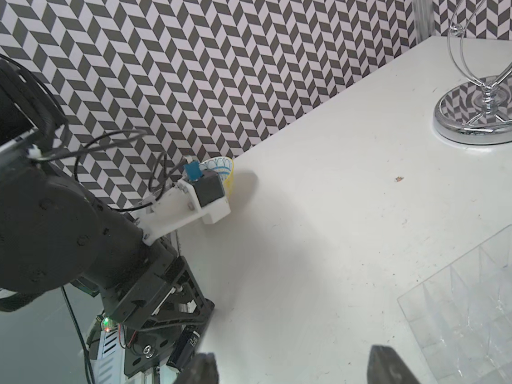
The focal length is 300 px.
**Question:** State whether the organizer at pixel column 473, row 312 appears left or right of the gripper. Reply in plain English.
**Answer:** Pretty sure it's right.

**Question:** camera to the organizer at pixel column 473, row 312 distance pls
Reply in plain English.
**Answer:** Depth: 26.3 cm.

